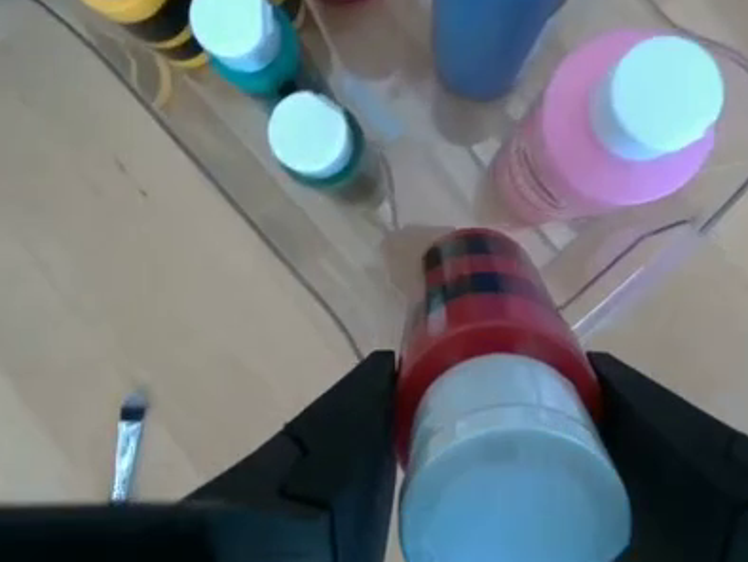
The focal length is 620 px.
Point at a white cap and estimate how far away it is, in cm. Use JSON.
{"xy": [657, 99], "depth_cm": 14.8}
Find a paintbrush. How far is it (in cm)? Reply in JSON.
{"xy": [133, 405], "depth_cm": 31.2}
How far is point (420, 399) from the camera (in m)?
0.088
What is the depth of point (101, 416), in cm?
31.5
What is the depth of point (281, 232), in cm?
31.2
